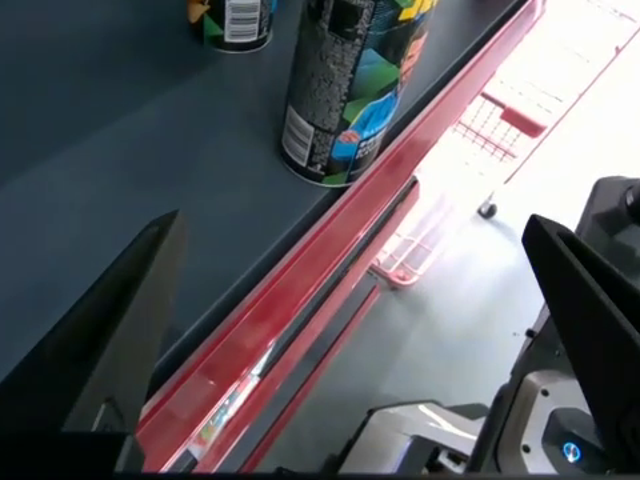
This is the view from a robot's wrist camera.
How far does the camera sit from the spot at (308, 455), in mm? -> 1012 millimetres.
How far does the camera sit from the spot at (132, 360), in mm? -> 87 millimetres.
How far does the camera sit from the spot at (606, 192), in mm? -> 571 millimetres.
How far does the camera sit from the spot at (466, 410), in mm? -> 1022 millimetres.
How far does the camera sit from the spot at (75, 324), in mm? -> 82 millimetres.
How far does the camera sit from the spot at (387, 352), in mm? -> 1195 millimetres.
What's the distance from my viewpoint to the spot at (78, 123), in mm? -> 263 millimetres.
